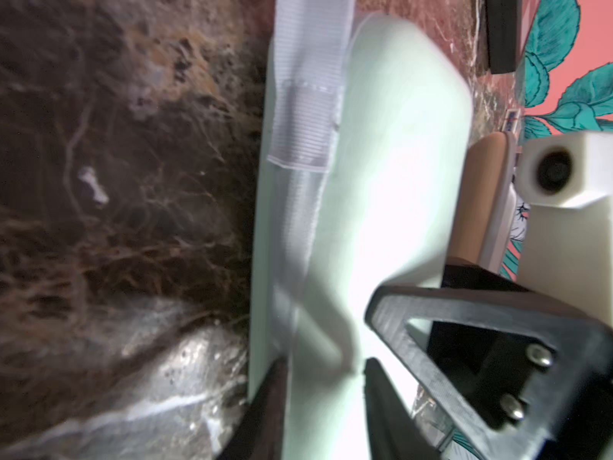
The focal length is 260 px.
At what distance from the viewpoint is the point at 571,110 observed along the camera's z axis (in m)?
0.558

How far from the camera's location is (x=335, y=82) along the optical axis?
0.076 meters

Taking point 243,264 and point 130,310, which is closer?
point 130,310

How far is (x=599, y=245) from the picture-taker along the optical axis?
97 mm

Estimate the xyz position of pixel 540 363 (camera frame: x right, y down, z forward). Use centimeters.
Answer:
(8.2, 4.4, 8.6)

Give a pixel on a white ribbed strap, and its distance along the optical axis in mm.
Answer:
(306, 100), 77 mm

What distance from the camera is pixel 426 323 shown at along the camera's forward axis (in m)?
0.102

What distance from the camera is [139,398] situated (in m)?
0.089

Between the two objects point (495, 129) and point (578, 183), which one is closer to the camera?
point (578, 183)

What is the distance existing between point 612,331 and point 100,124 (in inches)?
6.48

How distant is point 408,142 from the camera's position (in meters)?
0.085

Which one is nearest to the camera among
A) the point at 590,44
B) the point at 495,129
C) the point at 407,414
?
the point at 407,414

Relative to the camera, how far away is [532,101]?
0.574 metres

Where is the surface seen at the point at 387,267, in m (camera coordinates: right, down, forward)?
(0.030, 0.013, 0.094)

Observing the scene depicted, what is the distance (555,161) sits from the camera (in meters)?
0.115

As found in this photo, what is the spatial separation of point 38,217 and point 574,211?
0.610 ft

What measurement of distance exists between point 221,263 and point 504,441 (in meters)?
0.120

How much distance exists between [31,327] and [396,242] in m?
0.105
